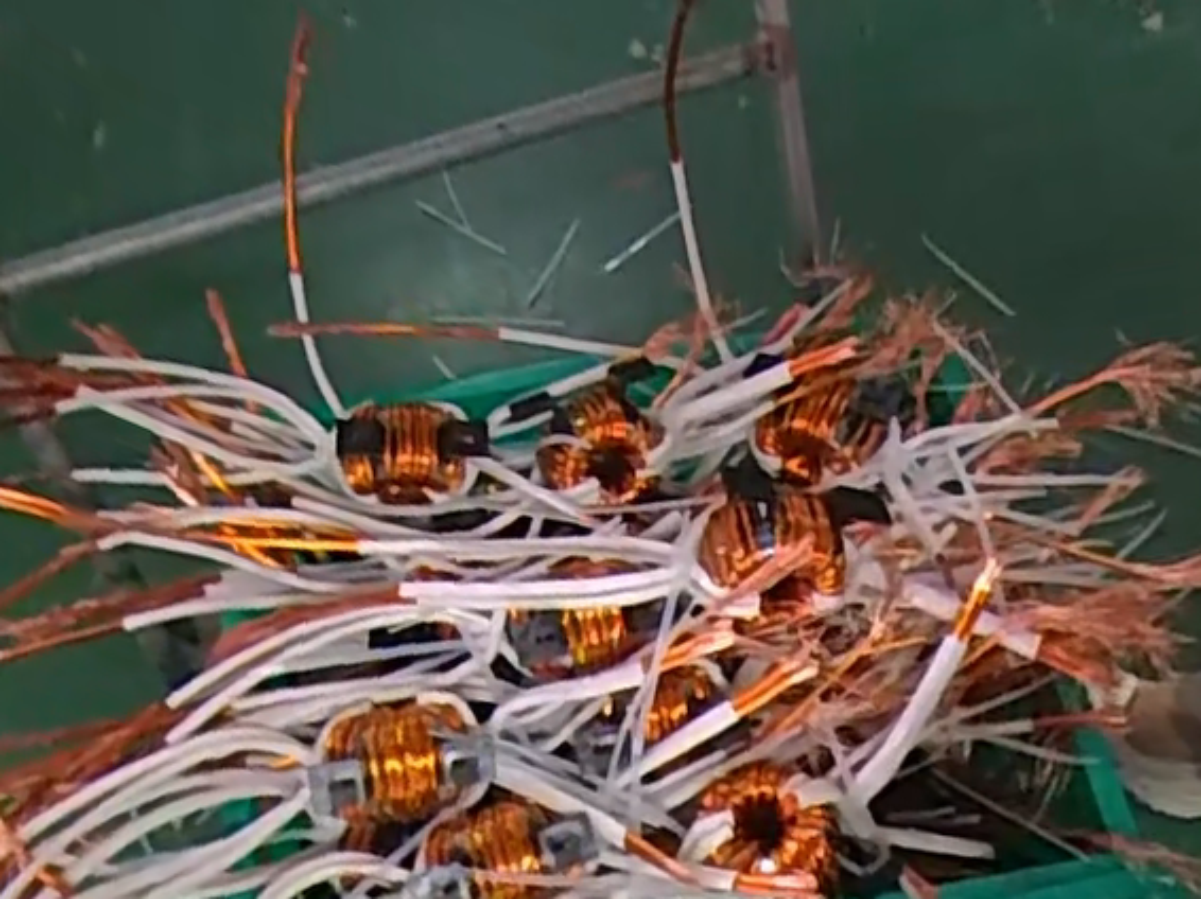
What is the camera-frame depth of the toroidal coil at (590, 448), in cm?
82.8
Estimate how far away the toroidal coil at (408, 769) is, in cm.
71.1
